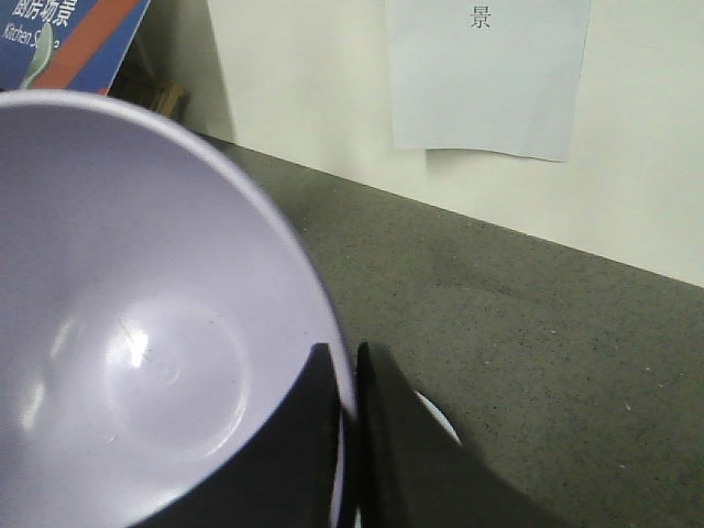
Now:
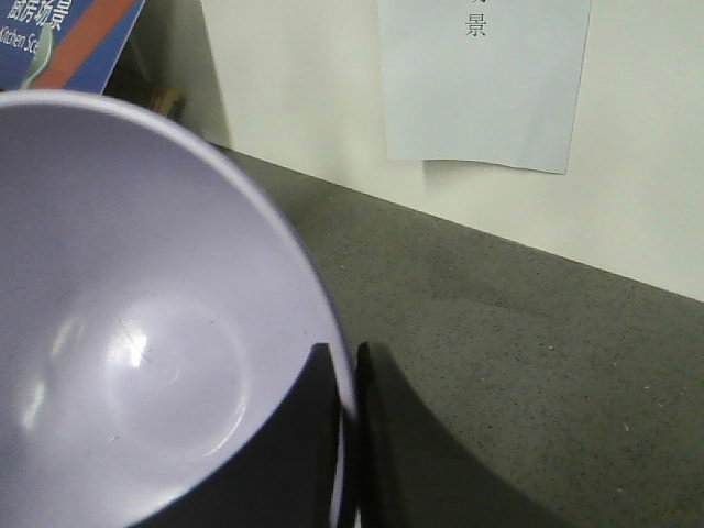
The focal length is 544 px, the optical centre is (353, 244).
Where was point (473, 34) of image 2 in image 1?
[478, 26]
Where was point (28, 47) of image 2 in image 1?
[34, 44]
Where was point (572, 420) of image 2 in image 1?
[575, 401]
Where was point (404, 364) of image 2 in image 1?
[410, 349]
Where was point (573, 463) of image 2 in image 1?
[577, 441]
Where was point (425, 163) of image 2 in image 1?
[427, 152]
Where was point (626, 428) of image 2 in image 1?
[627, 407]
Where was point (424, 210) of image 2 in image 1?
[427, 201]
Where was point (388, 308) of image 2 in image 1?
[394, 296]
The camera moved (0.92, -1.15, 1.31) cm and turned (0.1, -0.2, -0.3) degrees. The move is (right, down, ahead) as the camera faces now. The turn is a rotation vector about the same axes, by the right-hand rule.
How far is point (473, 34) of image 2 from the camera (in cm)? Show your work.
Same point in image 1: (478, 26)
Lens distortion: small
Without the rotation = (478, 26) rotated by (-0.1, 0.2, 0.3) degrees = (481, 28)
Shift in x = 481 − 473 = 8 px, too small to triangulate
Estimated depth ≈ 53.7 cm
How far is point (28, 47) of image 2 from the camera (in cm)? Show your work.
Same point in image 1: (34, 44)
Lens distortion: small
Without the rotation = (34, 44) rotated by (-0.1, 0.2, 0.3) degrees = (38, 44)
Shift in x = 38 − 28 = 10 px
Pixels from centre = 38 − 353 = -315 px
Depth = (focal length × move right − pixels from centre × move ahead) ÷ shift = (544 × 0.92 − (-315) × 1.31) ÷ 10 = (500.48 − (-412.65)) ÷ 10 = 913.13 ÷ 10 = 91.3 cm
